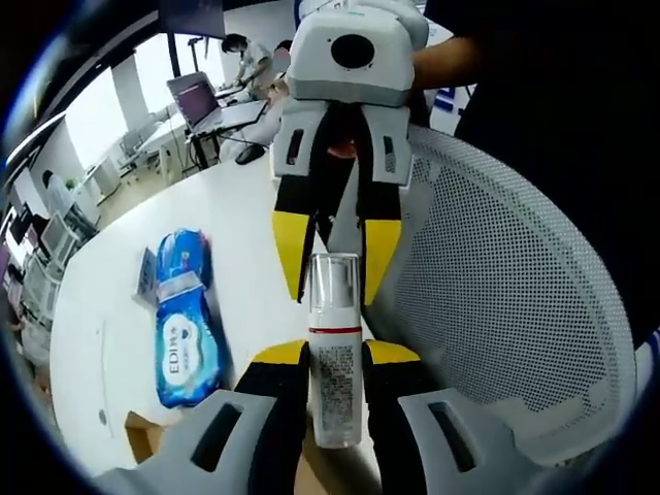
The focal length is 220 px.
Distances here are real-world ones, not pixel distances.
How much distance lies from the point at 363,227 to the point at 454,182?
13.3 cm

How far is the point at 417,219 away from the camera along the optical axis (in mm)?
230

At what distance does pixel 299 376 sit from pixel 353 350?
3.7 cm

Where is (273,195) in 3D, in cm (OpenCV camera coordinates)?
(-14.3, -11.4, 46.4)

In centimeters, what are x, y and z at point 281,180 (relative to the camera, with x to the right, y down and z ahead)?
(-3.3, -3.8, 12.1)

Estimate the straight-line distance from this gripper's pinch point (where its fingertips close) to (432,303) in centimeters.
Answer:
14.9

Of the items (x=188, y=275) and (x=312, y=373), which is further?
(x=188, y=275)

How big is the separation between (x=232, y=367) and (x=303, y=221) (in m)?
0.251

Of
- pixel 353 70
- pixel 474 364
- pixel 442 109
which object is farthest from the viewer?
pixel 442 109

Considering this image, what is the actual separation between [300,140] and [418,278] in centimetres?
19.4

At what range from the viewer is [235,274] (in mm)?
336

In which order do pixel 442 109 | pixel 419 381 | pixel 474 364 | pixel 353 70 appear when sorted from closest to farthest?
pixel 419 381, pixel 353 70, pixel 474 364, pixel 442 109

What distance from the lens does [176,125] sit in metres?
1.389

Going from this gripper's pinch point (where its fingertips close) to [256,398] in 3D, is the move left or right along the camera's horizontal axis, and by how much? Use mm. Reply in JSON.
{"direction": "left", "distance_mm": 24}

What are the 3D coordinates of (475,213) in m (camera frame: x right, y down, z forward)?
(0.131, -0.031, 0.176)

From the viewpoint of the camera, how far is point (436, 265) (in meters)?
0.217

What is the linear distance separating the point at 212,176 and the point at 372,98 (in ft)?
1.982

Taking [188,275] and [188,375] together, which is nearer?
[188,375]

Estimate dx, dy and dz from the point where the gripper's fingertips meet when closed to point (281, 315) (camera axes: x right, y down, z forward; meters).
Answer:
(-0.078, 0.046, 0.166)

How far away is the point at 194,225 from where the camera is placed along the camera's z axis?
0.422 metres

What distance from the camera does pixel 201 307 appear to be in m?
0.258

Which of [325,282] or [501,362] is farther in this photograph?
[501,362]

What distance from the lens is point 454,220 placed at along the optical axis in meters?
0.196

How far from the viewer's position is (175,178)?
222.2 cm

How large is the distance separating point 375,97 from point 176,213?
1.864ft

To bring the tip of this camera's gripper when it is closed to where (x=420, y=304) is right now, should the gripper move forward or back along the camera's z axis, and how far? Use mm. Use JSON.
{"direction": "forward", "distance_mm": 115}

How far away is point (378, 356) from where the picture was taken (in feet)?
0.292
